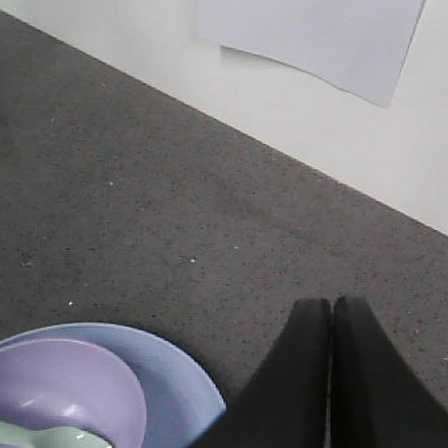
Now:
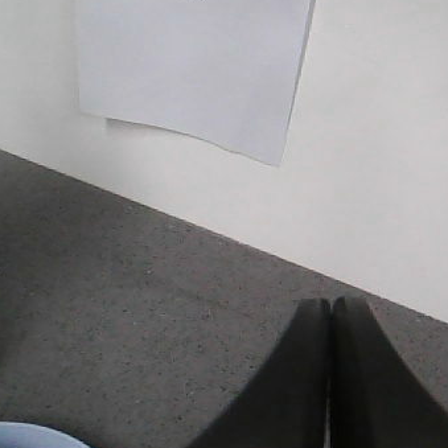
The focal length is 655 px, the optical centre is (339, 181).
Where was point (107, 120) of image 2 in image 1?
[222, 48]
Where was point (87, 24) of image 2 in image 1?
out of view
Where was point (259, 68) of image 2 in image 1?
[380, 3]
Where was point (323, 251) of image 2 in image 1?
[422, 199]
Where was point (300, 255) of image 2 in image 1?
[399, 200]
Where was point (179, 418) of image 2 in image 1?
[272, 342]
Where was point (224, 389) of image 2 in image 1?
hidden
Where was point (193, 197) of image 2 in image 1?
[298, 132]
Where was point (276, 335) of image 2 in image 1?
[370, 275]
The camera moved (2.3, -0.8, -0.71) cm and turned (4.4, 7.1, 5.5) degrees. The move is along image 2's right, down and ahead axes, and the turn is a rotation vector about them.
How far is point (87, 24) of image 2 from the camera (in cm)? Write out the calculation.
Same point in image 1: out of view, so can't triangulate
Depth ≈ 58.7 cm
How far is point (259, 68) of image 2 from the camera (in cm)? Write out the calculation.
Same point in image 1: (380, 3)
Lens distortion: small
Corrected for the turn = (380, 3) rotated by (-4.4, -7.1, -5.5) degrees = (284, 57)
Parallax in x = 284 - 259 = 25 px
Pixels from centre = 284 - 339 = -55 px
Depth = (focal length · move right - pixels from centre · move ahead) / parallax = (655 · 2.3 - (-55) · (-0.71)) / 25 = (1506.5 - 39.05) / 25 = 1467.45 / 25 = 58.7 cm
